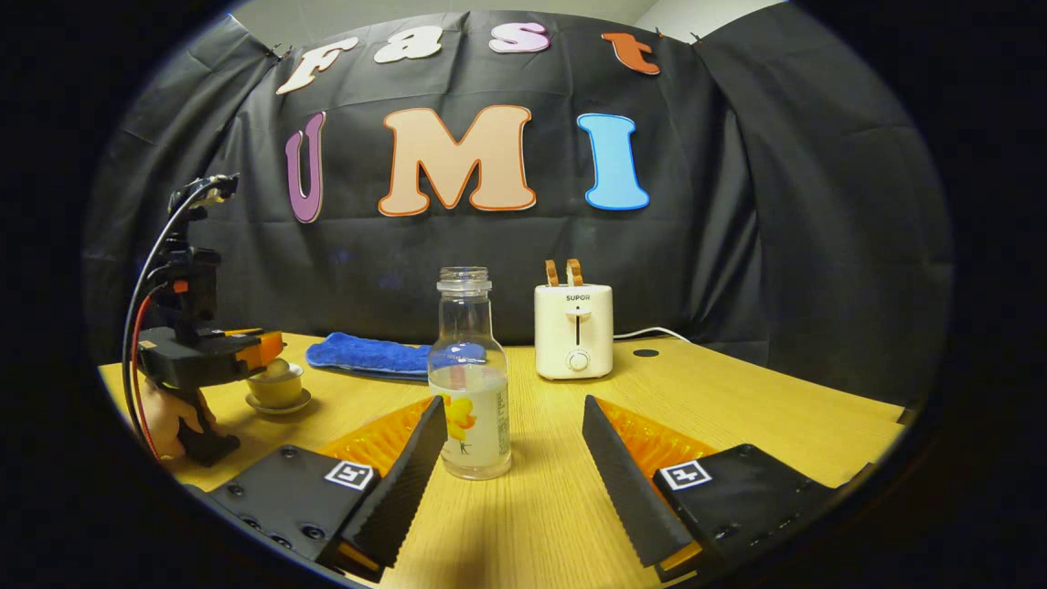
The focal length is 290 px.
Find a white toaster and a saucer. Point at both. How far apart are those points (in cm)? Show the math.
White toaster: pixel (573, 307), depth ~ 45.3 cm
Saucer: pixel (304, 394), depth ~ 28.6 cm
Gap across the image ~ 39.5 cm
Depth gap = 45.3 - 28.6 = 16.7 cm
Straight-line distance = sqrt(gap across the image**2 + depth gap**2) = sqrt(39.5**2 + 16.7**2) = 42.9 cm
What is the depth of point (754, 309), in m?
0.657
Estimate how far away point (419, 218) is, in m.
0.671
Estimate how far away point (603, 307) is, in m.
0.453
